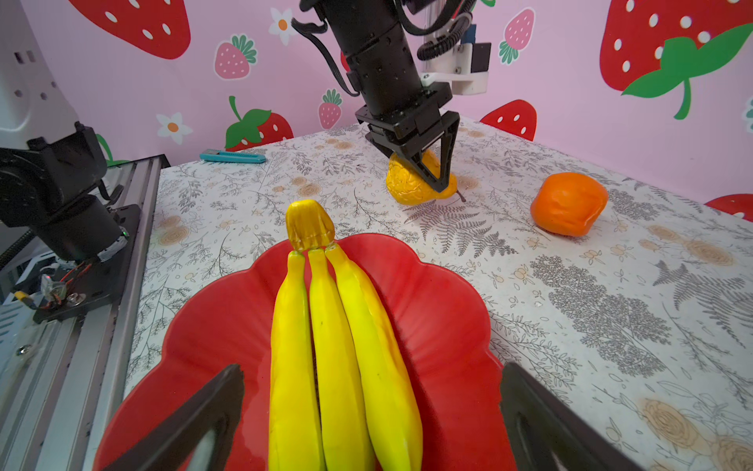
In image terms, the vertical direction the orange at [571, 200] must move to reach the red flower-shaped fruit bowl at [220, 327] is down.
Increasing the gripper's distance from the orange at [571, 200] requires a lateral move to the left.
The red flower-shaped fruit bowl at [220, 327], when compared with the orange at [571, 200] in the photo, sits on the left.
